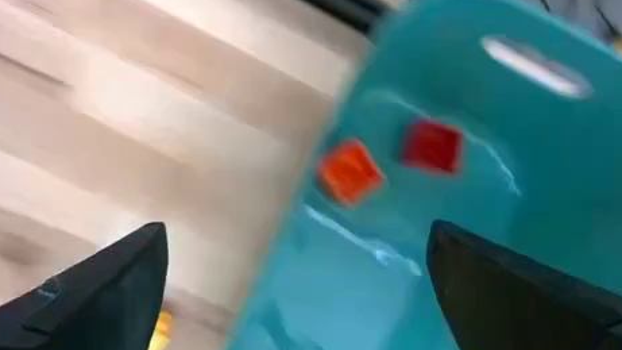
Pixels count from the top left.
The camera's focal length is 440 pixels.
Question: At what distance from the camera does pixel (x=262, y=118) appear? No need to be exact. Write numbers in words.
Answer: Thirty centimetres.

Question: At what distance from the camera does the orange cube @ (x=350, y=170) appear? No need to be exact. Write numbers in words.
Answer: Thirty centimetres.

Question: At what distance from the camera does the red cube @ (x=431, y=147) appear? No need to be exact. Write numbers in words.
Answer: Thirty-one centimetres.

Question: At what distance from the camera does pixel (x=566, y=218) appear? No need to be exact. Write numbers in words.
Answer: Thirty centimetres.

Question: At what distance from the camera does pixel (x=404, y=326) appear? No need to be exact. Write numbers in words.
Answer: Thirty-two centimetres.

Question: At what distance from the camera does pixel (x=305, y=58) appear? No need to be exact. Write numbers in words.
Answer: Thirty-one centimetres.

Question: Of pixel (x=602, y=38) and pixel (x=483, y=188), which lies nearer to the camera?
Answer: Pixel (x=483, y=188).

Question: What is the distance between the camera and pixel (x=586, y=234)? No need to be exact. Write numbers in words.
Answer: Twenty-eight centimetres.

